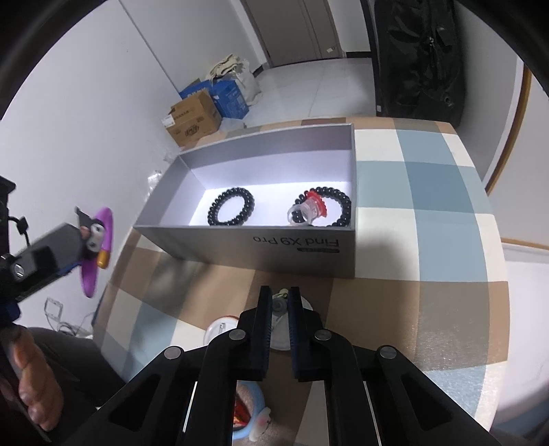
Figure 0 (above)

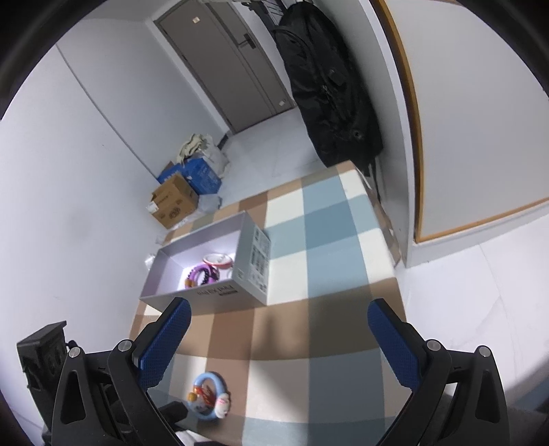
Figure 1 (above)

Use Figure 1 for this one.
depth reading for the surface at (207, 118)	210 centimetres
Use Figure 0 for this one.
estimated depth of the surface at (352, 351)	6 centimetres
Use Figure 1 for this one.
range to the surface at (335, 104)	36 centimetres
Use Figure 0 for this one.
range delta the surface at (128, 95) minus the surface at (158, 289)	50 centimetres
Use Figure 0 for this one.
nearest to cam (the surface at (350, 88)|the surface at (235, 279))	the surface at (235, 279)
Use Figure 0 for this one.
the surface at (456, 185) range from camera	15 centimetres
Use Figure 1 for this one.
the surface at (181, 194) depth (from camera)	112 centimetres
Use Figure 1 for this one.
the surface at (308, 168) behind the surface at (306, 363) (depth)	101 centimetres
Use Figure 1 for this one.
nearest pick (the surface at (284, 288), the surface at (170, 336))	the surface at (170, 336)
